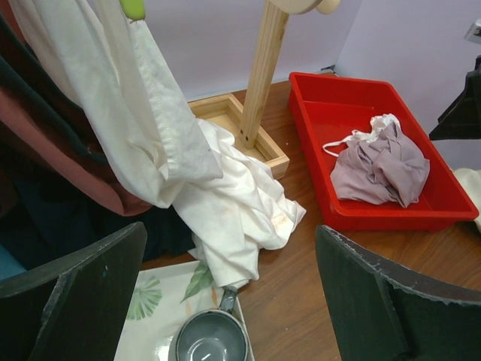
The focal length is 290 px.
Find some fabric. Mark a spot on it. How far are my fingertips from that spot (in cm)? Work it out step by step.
Where the fingertips would meet: pixel (229, 231), depth ≈ 14.8 cm
Fabric: pixel (386, 169), depth ≈ 55.4 cm
Ahead = object depth − fingertip depth = 55.4 − 14.8 = 40.6 cm
Right of the fingertips ≈ 27.7 cm
Down from the fingertips ≈ -5.0 cm
Distance = √(ahead² + right² + down²) = √(40.6² + 27.7² + (-5.0)²) = 49.4 cm
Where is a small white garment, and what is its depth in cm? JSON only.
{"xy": [239, 213], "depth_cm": 46.9}
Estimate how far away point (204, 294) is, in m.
0.435
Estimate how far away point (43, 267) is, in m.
0.091
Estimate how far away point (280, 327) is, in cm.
42.7
